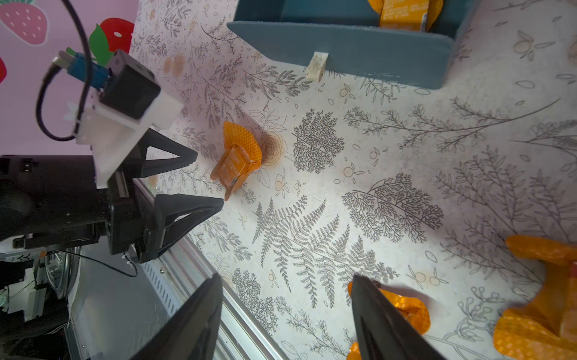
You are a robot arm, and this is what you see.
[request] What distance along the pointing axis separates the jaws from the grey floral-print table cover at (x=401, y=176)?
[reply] About 89 mm
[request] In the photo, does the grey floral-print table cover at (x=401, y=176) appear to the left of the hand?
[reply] Nope
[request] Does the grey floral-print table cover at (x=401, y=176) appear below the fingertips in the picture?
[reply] Nope
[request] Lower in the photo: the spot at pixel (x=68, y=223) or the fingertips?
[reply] The fingertips
